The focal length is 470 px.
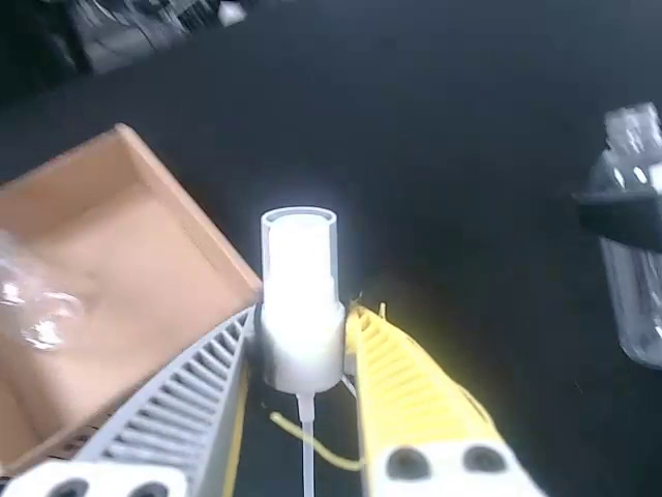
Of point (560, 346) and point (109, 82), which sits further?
point (109, 82)

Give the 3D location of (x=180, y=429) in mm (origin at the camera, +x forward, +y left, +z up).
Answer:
(85, 25, -34)

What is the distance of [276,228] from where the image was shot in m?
0.116

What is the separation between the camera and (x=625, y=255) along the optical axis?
21.9 centimetres

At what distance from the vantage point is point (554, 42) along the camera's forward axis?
1.558 feet

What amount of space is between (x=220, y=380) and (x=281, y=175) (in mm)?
293

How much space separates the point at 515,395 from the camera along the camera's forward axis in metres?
0.294

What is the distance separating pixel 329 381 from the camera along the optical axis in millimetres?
125

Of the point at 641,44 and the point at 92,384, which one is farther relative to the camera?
the point at 641,44

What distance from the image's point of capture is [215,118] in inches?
16.19

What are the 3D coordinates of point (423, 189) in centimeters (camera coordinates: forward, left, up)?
(37.7, -8.3, 4.2)

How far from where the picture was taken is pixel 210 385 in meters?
0.099

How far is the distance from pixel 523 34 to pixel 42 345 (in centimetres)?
50.6

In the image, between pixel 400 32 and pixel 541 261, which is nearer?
pixel 541 261

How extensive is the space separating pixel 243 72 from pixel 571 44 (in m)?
0.329

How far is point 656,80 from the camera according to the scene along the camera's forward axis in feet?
1.480

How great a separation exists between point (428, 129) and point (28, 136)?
13.40 inches

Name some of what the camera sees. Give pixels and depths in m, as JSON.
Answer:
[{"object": "cardboard box", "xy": [191, 212], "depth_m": 0.297}]
